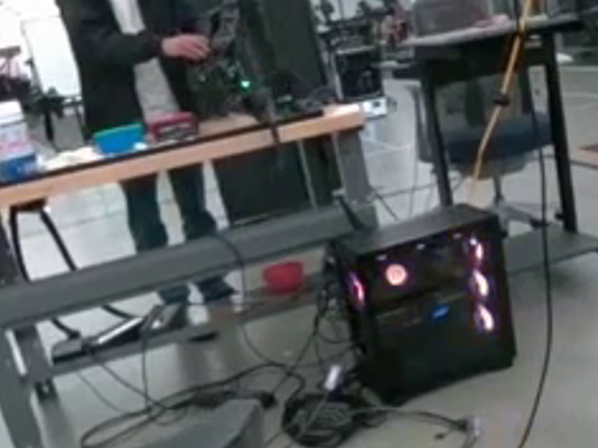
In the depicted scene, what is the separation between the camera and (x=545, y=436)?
5.828ft

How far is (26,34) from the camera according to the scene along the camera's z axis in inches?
156.41

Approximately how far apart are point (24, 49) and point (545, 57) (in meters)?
2.460

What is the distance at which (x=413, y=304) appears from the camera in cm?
210.0

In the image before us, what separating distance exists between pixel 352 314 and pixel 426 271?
0.738ft

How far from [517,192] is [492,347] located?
106.9 cm

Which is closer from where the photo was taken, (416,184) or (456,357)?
(456,357)

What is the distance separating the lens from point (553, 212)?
2923mm

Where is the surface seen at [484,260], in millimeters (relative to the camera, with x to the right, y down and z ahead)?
(487, 97, 2107)

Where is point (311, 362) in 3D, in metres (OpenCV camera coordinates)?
(0.043, 0.405, 2.396)

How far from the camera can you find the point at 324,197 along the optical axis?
2.337 m

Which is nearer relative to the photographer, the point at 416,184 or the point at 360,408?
the point at 360,408

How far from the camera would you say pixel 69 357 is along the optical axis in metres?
2.529

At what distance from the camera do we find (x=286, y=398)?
2.241m

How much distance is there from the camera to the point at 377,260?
2.075 m

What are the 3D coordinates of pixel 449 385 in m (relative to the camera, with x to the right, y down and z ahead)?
(0.400, 0.429, 2.133)

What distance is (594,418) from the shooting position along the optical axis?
179.5 cm

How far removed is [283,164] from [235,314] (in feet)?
1.729

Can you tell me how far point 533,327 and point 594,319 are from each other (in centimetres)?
17.7

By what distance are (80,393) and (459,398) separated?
1171 mm
